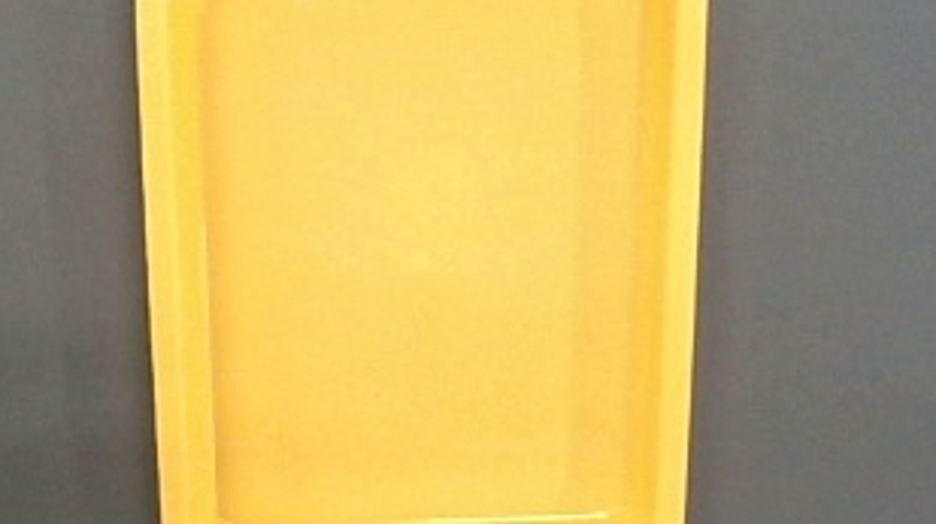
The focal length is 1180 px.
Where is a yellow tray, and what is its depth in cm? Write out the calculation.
Pixel: (419, 134)
Opposite edges: (149, 261), (694, 255)
Size in pixels = √((694 − 149)² + (261 − 255)²) = 545 px
Physical size ≈ 26.2 cm
Depth = focal length × physical size ÷ size in pixels = 1180 × 26.2 ÷ 545 = 56.7 cm
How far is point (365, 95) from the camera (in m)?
0.574
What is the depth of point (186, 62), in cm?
55.8
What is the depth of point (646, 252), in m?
0.586
